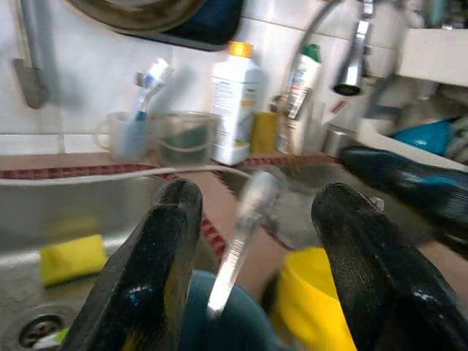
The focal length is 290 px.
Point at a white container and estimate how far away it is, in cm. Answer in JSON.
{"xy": [236, 77], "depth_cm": 52.7}
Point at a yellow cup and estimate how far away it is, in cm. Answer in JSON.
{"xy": [308, 307], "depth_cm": 18.7}
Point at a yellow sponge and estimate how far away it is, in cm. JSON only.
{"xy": [72, 259], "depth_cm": 47.1}
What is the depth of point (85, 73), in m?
0.49
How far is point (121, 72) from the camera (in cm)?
51.8
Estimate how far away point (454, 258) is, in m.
0.40
